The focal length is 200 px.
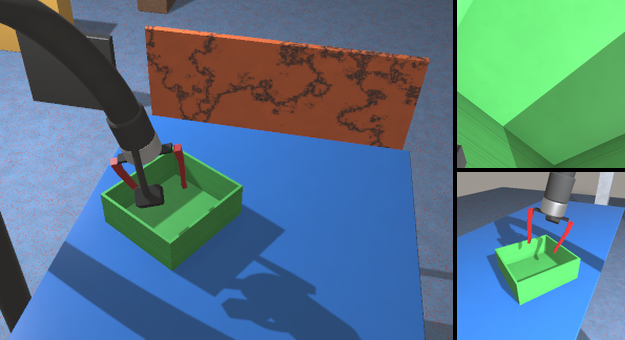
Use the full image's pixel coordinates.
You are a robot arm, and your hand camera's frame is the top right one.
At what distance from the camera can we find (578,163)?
0.235 meters

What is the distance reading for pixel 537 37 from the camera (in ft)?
0.569

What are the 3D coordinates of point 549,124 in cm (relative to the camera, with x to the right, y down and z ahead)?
(1.0, 4.7, 23.1)

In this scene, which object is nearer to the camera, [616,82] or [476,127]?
[616,82]

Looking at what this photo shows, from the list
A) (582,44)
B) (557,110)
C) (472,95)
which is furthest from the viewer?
(472,95)

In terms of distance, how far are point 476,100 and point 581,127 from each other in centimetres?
12.9

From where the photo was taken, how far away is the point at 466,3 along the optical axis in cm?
16.2

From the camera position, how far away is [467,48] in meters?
0.200

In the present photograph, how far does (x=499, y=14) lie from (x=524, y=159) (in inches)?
6.88

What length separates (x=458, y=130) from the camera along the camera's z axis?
0.703ft

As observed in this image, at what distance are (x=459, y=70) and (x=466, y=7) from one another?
0.076 meters

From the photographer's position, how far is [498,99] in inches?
9.02

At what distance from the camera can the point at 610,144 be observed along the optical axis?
0.703 ft

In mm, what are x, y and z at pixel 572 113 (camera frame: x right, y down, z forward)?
(34, 32, 212)

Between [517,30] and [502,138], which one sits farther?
[502,138]

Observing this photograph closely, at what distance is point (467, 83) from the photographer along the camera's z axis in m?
0.228

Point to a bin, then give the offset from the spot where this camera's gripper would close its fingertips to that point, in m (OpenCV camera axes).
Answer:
(547, 81), offset (0.002, -0.037, 0.098)

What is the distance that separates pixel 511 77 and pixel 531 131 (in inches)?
3.12
